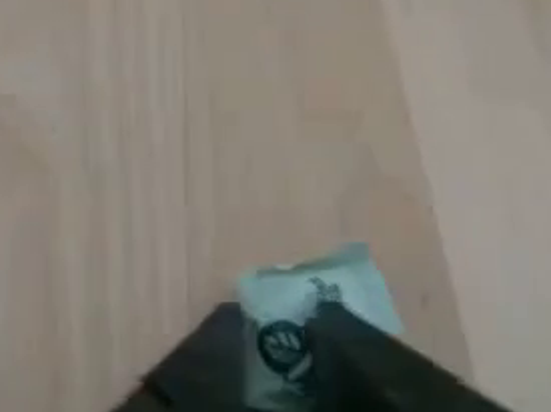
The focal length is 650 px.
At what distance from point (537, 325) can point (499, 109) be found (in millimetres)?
37

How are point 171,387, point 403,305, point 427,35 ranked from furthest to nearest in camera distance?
point 427,35 > point 403,305 > point 171,387

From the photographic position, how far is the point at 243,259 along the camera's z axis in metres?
0.097

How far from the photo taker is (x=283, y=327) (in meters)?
0.092

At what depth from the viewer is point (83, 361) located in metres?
0.090

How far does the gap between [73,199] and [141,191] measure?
0.035 ft

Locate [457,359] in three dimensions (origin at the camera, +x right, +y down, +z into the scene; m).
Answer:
(0.025, 0.022, 0.093)

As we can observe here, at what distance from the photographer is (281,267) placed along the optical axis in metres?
0.097

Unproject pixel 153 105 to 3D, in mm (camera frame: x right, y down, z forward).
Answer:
(-21, -17, 108)

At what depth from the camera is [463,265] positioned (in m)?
0.100

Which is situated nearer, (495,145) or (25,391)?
(25,391)

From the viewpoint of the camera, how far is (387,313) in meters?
0.095

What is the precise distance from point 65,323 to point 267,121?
4.6 cm

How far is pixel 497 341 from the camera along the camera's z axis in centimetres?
9.5

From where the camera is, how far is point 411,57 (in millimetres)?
115

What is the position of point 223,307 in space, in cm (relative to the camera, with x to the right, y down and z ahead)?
(-0.8, 1.5, 9.6)

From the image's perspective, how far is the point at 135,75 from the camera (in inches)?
4.35

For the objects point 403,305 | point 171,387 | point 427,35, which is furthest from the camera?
point 427,35

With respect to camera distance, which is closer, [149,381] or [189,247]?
[149,381]

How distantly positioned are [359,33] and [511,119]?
3.0cm

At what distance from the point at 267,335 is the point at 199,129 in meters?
0.036

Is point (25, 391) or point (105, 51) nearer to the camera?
point (25, 391)

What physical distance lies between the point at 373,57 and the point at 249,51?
2.1 cm
